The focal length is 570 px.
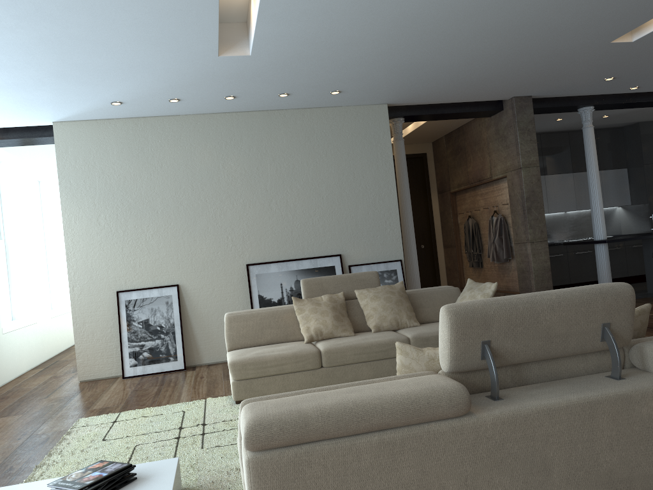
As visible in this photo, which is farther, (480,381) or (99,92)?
(99,92)

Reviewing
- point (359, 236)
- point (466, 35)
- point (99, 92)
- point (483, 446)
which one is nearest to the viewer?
point (483, 446)

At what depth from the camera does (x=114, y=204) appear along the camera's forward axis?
259 inches

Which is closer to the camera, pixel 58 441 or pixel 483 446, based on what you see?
pixel 483 446

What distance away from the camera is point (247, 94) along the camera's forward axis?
6.23 meters

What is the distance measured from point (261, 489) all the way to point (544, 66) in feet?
19.6

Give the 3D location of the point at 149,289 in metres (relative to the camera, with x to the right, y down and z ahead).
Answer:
(-2.07, 0.52, 6.61)

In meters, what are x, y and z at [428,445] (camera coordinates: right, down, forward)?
(0.33, 0.65, 1.83)

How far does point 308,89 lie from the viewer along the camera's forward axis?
6280 millimetres

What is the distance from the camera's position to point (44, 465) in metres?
3.61

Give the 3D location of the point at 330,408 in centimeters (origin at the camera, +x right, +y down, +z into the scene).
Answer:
(1, 52, 180)

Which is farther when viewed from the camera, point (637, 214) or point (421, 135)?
point (637, 214)

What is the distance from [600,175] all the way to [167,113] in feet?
27.2

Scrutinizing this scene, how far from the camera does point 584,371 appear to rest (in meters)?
2.25

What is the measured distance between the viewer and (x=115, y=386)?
5976 millimetres

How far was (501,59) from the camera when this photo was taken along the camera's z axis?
591 cm

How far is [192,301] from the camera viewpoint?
6.72 meters

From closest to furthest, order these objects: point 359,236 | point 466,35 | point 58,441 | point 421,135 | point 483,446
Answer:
1. point 483,446
2. point 58,441
3. point 466,35
4. point 359,236
5. point 421,135

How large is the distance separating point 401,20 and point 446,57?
1.23 m

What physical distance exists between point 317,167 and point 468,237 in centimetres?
353

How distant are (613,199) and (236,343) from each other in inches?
345

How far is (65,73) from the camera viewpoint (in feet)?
16.4

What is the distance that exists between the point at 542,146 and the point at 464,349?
9.56 m
